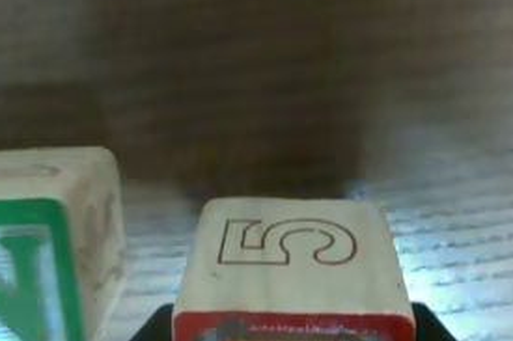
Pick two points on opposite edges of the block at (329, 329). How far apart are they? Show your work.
True size ≈ 2.9 cm
Opposite edges: (174, 329), (413, 329)
Size in pixels = 413 - 174 = 239 px
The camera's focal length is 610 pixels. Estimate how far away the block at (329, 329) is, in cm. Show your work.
Depth = focal length × true size / size in pixels = 610 × 2.9 / 239 = 7.4 cm
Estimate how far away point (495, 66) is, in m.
0.117
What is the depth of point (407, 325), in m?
0.072
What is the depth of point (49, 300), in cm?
9.3
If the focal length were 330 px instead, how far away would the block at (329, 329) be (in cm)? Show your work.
Depth = focal length × true size / size in pixels = 330 × 2.9 / 239 = 4.0 cm
